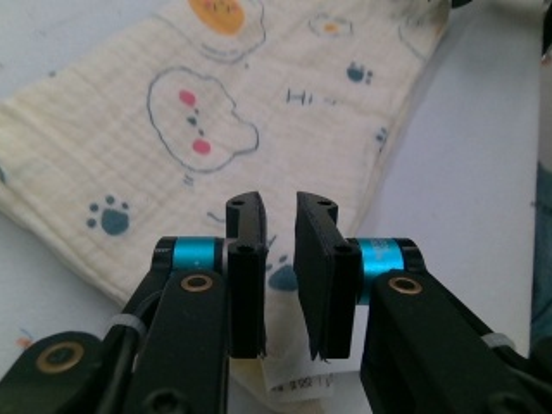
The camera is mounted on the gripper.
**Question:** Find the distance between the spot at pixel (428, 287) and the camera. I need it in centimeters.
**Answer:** Roughly 7.1 cm.

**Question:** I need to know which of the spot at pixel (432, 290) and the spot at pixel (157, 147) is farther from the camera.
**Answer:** The farther one is the spot at pixel (157, 147).

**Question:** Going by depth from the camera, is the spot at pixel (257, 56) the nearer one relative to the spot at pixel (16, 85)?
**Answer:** no

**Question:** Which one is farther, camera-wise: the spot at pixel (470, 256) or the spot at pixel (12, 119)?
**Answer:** The more distant is the spot at pixel (470, 256).

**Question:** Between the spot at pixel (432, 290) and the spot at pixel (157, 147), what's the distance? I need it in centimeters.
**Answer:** Around 11.5 cm, point to point.

